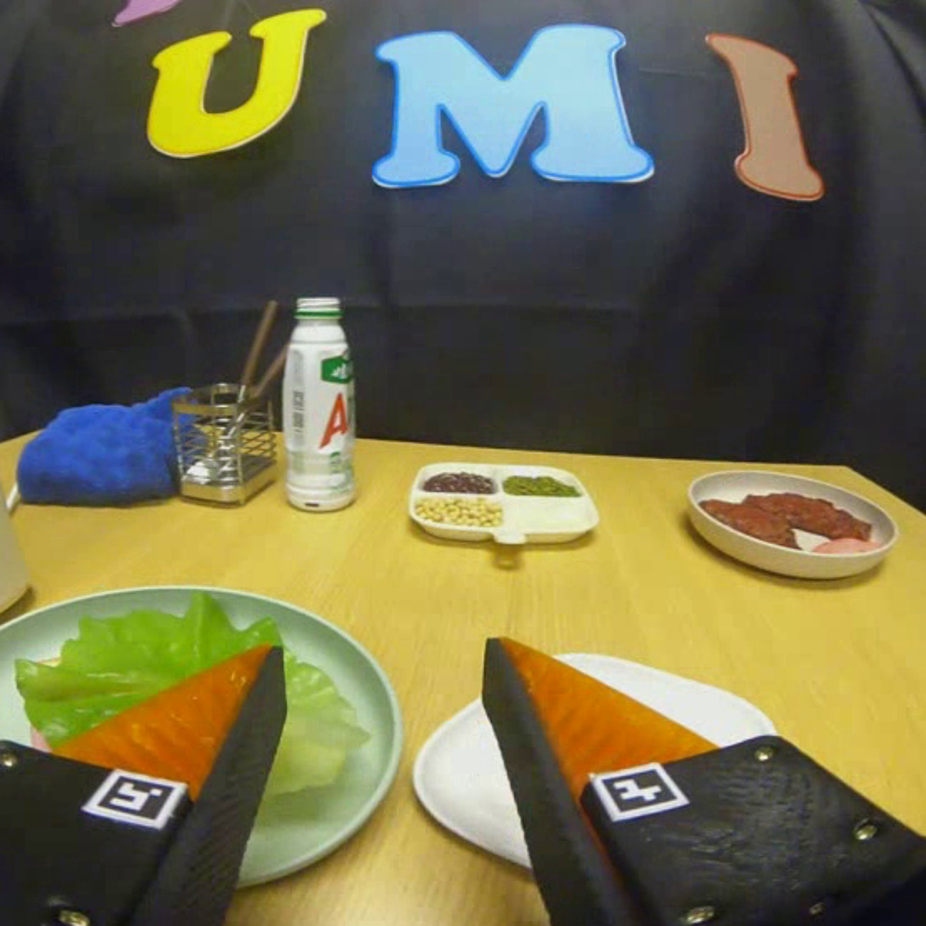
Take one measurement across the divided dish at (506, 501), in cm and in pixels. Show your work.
Actual span ≈ 16.5 cm
Edges: (407, 500), (597, 509)
Span in the image = √((597 − 407)² + (509 − 500)²) = 190 px
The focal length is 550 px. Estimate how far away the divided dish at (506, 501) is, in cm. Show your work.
Distance from the camera = focal length × actual span ÷ span in the image = 550 × 16.5 ÷ 190 = 47.8 cm
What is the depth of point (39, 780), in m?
0.056
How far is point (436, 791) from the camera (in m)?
0.164
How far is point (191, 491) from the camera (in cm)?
48.6
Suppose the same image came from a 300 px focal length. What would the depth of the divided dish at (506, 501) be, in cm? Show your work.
Distance from the camera = focal length × actual span ÷ span in the image = 300 × 16.5 ÷ 190 = 26.1 cm
